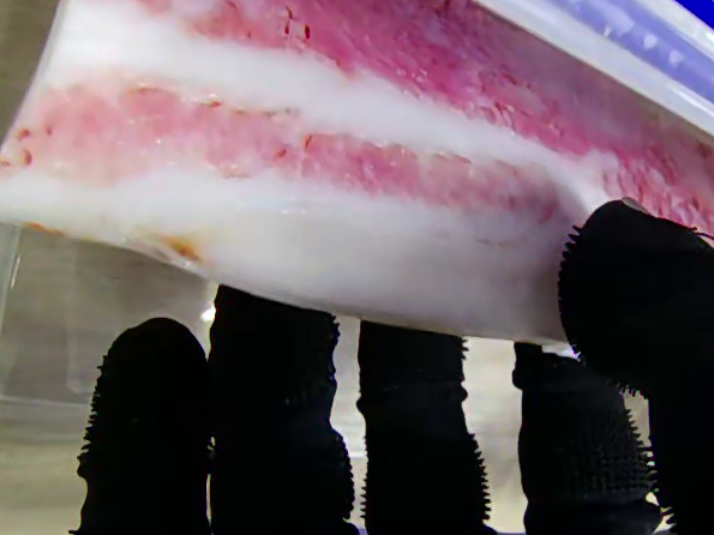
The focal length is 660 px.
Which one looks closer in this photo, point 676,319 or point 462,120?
point 676,319

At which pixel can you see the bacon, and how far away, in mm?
[312,110], 91 mm

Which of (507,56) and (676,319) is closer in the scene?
(676,319)

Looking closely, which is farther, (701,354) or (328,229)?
(328,229)

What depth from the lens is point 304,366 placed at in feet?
0.334

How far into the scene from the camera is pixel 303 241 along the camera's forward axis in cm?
8.8

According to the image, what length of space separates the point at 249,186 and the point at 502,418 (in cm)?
13.5

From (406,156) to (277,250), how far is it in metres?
0.023

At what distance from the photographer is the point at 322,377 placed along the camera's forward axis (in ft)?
0.337

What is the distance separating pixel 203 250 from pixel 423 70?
0.129ft

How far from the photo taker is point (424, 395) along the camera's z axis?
0.347 feet

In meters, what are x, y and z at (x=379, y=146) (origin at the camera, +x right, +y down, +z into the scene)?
(0.004, -0.017, 0.094)

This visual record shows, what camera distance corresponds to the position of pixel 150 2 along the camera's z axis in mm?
83

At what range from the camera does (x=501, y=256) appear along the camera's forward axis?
9.5cm

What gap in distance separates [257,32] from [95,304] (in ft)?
0.231

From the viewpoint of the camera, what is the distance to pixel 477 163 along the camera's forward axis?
0.318ft

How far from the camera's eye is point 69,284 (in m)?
0.133

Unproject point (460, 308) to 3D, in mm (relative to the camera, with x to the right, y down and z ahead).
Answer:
(15, 6, 95)
